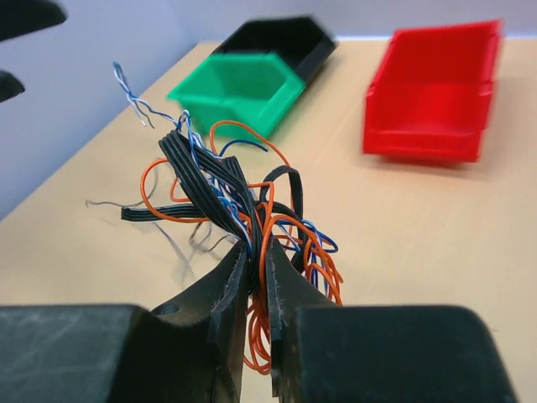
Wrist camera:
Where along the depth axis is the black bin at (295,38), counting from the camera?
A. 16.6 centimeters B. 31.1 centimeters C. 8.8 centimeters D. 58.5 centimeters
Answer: D. 58.5 centimeters
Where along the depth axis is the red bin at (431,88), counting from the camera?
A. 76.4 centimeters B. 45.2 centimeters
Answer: B. 45.2 centimeters
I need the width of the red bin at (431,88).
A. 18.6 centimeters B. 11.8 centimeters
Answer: B. 11.8 centimeters
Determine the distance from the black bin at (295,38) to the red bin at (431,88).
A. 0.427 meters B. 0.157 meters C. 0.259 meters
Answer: C. 0.259 meters
